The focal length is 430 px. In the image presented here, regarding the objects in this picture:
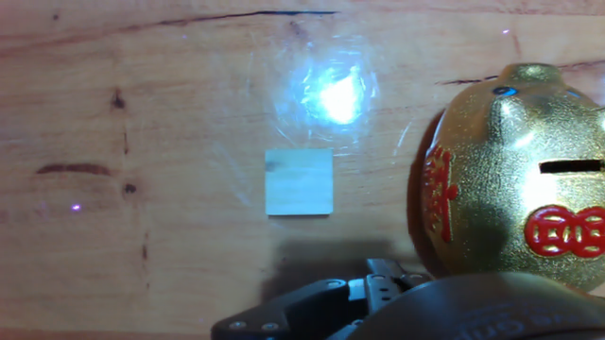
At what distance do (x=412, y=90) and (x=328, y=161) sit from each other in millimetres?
105

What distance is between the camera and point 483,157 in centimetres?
25.5

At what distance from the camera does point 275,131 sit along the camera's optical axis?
36.0cm

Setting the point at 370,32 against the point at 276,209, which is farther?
the point at 370,32

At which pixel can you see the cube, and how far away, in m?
(298,181), 0.313 m

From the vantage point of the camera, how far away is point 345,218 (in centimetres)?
36.1

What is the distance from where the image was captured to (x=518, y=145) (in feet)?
0.807

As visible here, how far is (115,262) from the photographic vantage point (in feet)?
1.191

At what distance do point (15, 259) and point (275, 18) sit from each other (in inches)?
11.81

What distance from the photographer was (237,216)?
36.1 centimetres

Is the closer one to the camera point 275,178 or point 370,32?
point 275,178

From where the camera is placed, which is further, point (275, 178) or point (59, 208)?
point (59, 208)

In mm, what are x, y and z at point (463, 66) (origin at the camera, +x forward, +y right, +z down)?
(358, 129, -88)

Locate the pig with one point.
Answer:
(515,175)

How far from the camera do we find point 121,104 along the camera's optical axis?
0.360 metres

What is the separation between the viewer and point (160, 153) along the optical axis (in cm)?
36.1

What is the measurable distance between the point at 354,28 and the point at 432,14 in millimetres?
65

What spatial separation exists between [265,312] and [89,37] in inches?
13.09

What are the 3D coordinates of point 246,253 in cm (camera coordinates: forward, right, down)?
(36.2, -5.3, 6.9)
